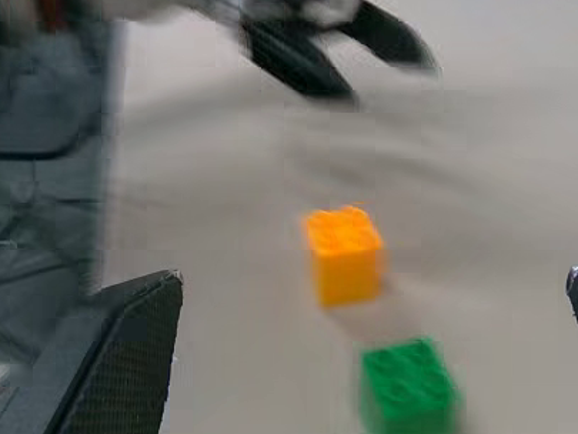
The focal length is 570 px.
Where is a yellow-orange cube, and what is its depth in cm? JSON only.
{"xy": [344, 240], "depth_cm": 26.6}
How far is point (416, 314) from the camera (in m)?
0.28
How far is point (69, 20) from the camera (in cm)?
32.6
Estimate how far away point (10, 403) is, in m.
0.06
